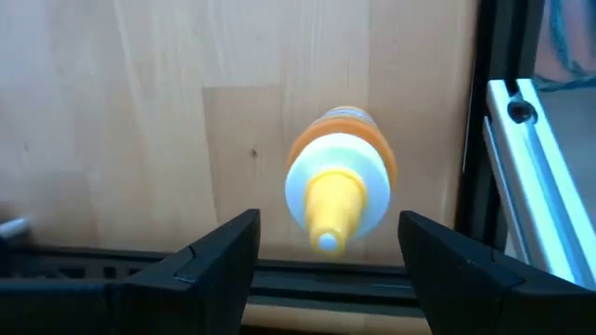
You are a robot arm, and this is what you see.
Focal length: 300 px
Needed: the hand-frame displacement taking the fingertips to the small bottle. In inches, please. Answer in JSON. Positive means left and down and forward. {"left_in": 0.0, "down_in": -1.2, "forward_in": -1.1}
